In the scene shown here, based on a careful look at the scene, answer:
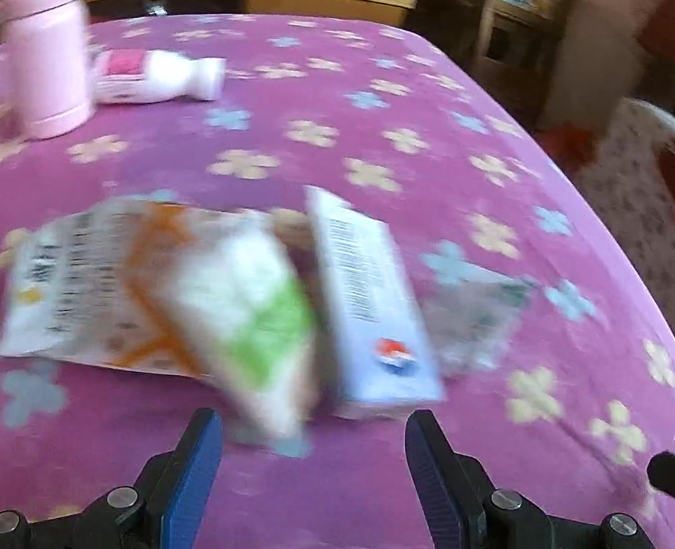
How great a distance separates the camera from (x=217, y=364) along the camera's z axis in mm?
142

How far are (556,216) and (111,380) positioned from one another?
352 mm

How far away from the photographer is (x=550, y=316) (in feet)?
0.805

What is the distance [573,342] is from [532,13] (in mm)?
1437

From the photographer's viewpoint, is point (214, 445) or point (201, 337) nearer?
point (214, 445)

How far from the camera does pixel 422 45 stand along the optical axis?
0.596 m

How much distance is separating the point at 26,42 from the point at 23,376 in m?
0.240

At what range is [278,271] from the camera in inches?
6.69

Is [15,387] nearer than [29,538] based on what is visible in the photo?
No

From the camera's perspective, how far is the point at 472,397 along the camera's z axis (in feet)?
0.638

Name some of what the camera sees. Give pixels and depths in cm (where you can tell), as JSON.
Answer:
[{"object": "pink flowered tablecloth", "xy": [319, 101], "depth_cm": 36.7}, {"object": "pink flask", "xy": [49, 40], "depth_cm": 21.5}, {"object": "pale blue box", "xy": [373, 311], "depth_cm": 18.6}, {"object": "crumpled clear wrapper", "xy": [475, 311]}]

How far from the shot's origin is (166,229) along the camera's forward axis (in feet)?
0.565

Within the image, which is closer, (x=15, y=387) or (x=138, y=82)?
(x=15, y=387)

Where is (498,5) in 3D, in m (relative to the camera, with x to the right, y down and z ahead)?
(0.535, -0.900, 1.092)

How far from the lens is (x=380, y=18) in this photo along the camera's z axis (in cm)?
121.7

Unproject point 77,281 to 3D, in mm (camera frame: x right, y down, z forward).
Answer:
(-125, 1, 173)

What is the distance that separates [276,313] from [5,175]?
0.255m

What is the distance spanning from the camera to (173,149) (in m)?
0.280
